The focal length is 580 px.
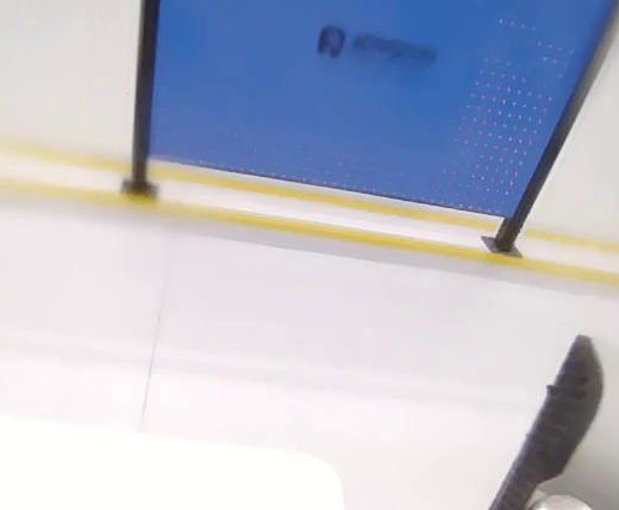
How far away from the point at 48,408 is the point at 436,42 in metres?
1.636

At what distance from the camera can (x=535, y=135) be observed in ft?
7.281

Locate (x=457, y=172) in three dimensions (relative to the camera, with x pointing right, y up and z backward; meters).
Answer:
(0.536, 0.297, -2.266)

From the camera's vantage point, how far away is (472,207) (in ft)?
7.682

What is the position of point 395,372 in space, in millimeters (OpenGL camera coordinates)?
(233, -318, -1577)

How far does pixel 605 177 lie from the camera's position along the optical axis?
2332mm

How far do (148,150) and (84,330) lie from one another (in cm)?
88.2

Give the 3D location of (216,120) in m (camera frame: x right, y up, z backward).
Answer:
(-0.329, 0.461, -2.092)

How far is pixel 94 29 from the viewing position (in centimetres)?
192.0

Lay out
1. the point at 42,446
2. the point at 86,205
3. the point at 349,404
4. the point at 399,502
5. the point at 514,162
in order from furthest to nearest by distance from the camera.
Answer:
the point at 514,162, the point at 86,205, the point at 349,404, the point at 399,502, the point at 42,446

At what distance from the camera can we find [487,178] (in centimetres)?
228.5

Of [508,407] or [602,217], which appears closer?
[508,407]

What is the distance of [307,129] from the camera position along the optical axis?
2.140 meters

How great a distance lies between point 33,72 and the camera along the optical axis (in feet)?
6.444

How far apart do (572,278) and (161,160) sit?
1.576m

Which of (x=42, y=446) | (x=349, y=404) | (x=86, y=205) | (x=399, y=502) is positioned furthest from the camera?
(x=86, y=205)

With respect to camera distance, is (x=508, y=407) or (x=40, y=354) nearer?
(x=40, y=354)

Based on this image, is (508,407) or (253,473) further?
(508,407)

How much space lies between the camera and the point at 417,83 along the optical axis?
209.4cm

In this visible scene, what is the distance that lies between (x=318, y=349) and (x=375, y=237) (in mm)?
680

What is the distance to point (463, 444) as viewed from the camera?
1.408 metres

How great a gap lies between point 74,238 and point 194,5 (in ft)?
2.679

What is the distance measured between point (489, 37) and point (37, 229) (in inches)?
61.55
